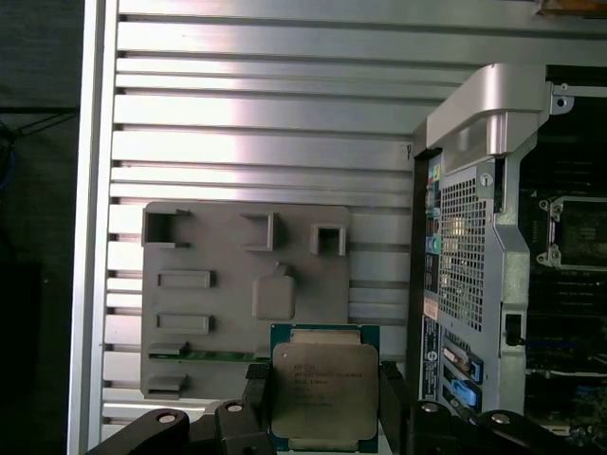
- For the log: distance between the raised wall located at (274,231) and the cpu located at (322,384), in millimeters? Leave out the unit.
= 233
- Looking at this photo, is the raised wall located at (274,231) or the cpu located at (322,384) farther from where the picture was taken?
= raised wall
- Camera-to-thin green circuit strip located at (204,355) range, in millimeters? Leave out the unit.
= 382
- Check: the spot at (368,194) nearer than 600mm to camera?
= Yes.
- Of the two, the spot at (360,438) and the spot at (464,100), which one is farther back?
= spot at (464,100)
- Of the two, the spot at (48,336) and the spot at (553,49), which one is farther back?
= spot at (48,336)
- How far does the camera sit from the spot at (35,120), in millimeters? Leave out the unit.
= 1190
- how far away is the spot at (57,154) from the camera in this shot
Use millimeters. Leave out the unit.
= 1269
